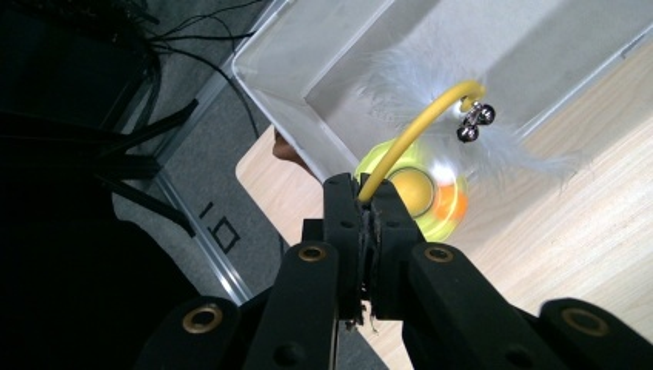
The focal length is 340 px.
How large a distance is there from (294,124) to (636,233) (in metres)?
0.444

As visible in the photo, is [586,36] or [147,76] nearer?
[586,36]

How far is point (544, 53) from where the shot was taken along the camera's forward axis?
1.417 ft

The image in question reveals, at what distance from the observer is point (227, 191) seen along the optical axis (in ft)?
4.603

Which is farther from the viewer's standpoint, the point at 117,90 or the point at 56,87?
the point at 117,90

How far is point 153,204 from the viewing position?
1385mm

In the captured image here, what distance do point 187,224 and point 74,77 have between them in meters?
0.709

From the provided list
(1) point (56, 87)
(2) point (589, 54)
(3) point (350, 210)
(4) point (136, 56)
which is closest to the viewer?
(3) point (350, 210)

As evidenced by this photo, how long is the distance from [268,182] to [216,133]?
36.21 inches

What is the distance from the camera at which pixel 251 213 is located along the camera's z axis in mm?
1360

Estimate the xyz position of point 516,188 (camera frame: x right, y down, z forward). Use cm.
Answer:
(25.9, 0.5, 45.3)

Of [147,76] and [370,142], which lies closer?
[370,142]

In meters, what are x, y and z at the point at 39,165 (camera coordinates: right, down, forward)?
(-0.935, -0.064, 1.078)

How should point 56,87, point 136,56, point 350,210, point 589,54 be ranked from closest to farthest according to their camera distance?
1. point 350,210
2. point 589,54
3. point 56,87
4. point 136,56

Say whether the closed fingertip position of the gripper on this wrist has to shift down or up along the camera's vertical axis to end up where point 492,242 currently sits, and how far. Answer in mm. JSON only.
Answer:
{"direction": "down", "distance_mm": 73}

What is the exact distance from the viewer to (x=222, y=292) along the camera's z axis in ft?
4.687

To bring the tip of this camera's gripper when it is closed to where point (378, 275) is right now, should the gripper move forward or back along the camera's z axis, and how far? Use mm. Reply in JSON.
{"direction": "back", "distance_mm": 25}

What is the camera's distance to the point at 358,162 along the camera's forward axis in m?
0.528

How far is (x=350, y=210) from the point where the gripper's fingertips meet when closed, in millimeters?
15

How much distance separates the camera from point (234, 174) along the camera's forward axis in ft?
4.543

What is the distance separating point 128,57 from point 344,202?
1636mm

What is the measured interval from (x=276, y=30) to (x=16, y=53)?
3.877ft

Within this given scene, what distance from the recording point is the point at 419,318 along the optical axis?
73 millimetres

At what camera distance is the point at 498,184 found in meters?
0.461

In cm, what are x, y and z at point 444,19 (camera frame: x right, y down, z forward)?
(16.8, -23.7, 47.5)

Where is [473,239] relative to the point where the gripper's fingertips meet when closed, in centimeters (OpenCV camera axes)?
(20.1, 7.0, 36.3)

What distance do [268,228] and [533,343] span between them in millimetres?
1319
